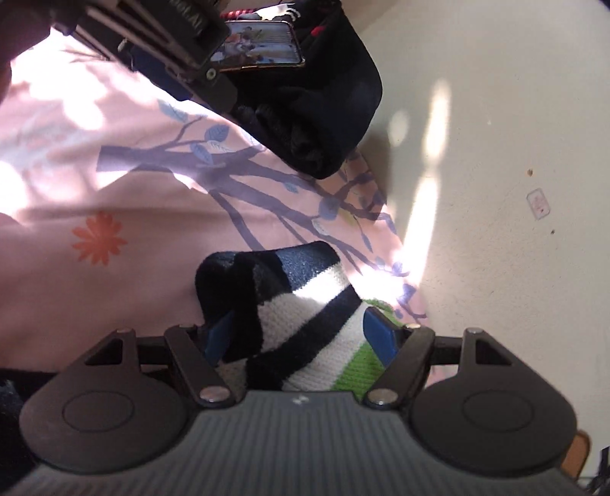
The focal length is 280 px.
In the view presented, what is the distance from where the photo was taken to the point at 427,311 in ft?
1.08

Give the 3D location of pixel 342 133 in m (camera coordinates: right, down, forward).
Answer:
(0.041, -0.110, 0.256)

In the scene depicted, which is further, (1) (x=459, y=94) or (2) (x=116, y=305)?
(1) (x=459, y=94)

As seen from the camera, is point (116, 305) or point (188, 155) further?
point (188, 155)

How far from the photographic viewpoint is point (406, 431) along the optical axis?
45 millimetres

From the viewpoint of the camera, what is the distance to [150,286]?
0.12 metres

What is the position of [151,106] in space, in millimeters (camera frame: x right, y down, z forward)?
(-103, -99, 161)

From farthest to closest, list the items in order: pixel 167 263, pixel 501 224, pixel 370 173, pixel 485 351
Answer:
1. pixel 370 173
2. pixel 501 224
3. pixel 167 263
4. pixel 485 351

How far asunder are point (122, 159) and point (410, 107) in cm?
37.6

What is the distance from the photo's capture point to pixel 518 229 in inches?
10.61

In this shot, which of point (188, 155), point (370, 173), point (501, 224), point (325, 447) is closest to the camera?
point (325, 447)

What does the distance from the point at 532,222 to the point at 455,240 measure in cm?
10.8

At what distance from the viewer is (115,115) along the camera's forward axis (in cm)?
13.8

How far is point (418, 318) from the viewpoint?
298 mm

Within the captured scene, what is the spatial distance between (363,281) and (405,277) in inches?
3.70

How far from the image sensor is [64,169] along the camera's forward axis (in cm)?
10.4

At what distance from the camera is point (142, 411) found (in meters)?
0.05

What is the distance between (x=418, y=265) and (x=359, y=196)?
12.5 cm

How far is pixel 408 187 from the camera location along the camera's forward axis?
1.214 feet

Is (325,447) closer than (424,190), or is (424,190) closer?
(325,447)

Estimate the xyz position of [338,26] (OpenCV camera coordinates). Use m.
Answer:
(0.043, -0.250, 0.249)

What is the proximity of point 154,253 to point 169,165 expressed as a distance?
58 mm

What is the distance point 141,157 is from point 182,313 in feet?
0.30
